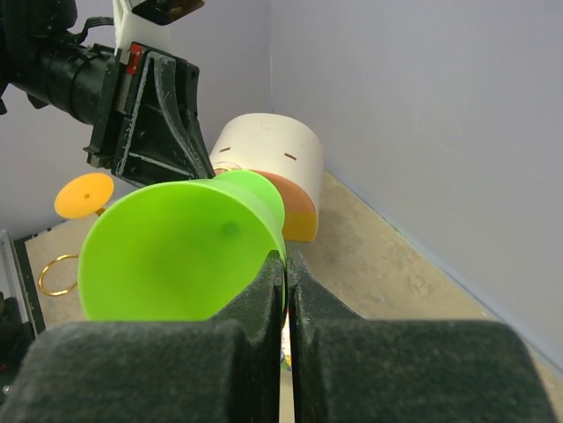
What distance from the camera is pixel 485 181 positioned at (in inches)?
22.66

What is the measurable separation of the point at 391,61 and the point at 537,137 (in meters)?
0.278

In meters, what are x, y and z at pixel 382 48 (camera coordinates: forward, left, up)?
(0.630, -0.174, 0.307)

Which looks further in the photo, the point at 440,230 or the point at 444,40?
the point at 440,230

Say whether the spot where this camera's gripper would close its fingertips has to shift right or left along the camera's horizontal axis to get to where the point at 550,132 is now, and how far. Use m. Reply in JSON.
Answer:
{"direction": "right", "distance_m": 0.359}

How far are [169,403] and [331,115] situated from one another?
2.767ft

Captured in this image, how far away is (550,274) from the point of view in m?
0.549

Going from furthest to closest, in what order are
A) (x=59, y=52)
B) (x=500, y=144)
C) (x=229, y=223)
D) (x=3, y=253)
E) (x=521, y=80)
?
(x=3, y=253) → (x=500, y=144) → (x=521, y=80) → (x=59, y=52) → (x=229, y=223)

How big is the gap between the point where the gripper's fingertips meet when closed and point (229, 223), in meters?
0.051

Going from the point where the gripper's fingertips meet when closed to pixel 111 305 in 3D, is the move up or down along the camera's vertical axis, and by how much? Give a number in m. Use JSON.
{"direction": "down", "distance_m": 0.023}

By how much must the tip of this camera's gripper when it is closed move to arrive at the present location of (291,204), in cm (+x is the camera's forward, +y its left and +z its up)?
(43.0, -0.8, 3.4)

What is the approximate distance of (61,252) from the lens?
75.4 cm

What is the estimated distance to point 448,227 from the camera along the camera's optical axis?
2.240ft

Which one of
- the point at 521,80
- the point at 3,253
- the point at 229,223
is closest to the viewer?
the point at 229,223

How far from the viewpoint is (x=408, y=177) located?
0.712 metres

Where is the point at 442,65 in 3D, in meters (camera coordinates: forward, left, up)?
(0.551, -0.249, 0.242)

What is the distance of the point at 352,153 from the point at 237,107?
35.4 cm

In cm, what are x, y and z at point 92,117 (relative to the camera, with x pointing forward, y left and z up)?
(27.2, 15.5, 7.8)

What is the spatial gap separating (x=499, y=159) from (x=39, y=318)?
0.870 meters

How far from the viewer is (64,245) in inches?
30.15

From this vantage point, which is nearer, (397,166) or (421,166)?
(421,166)

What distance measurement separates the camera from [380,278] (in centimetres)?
71.0

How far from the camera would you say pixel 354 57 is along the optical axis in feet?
2.261

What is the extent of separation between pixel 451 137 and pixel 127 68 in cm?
52.8

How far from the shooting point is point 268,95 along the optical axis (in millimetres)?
992

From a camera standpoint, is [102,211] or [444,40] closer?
[102,211]

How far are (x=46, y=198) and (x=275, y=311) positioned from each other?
35.45 inches
